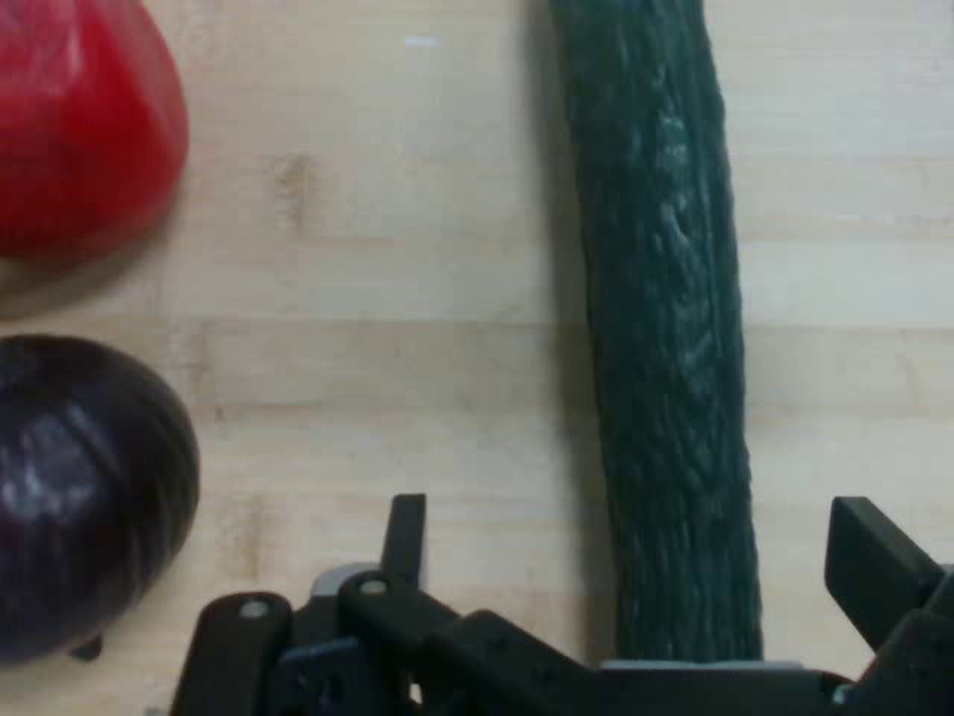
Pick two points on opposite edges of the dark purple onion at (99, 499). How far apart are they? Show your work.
Physical span ~ 6.4 cm
Edges: (99, 343), (99, 634)
Span in pixels = 634 - 343 = 291 px
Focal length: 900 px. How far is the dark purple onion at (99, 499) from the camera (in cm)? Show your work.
Distance from the camera = focal length * physical span / span in pixels = 900 * 6.4 / 291 = 19.8 cm
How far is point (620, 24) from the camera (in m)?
0.223
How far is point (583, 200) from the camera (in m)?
0.230
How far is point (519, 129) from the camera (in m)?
0.257
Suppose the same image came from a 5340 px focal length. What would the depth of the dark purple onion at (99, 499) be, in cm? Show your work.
Distance from the camera = focal length * physical span / span in pixels = 5340 * 6.4 / 291 = 117.4 cm
